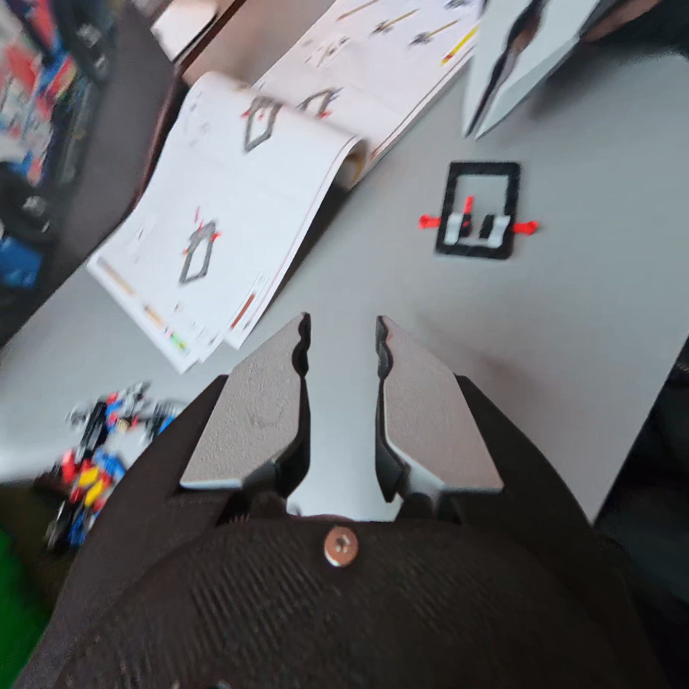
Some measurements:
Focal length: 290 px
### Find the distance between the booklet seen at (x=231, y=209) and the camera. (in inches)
10.6 in

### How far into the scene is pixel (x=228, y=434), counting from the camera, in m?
0.074 m

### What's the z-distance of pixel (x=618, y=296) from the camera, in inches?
7.9 in

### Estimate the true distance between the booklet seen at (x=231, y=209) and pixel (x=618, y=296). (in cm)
31.8 cm

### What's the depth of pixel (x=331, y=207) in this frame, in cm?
27.1 cm

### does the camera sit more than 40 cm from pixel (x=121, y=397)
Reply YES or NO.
NO

